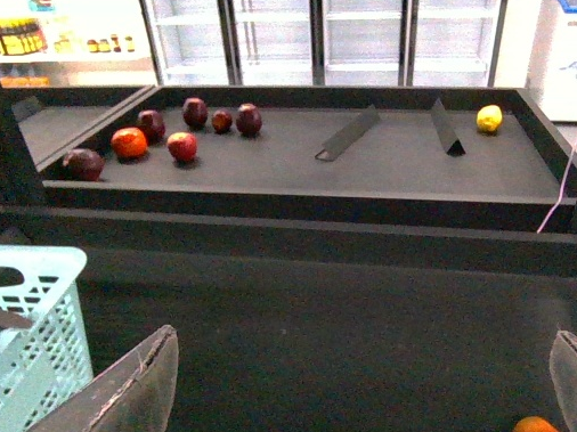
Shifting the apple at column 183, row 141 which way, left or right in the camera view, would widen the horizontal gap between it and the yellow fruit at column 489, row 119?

Left.

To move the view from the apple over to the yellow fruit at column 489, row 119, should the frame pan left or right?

Right.

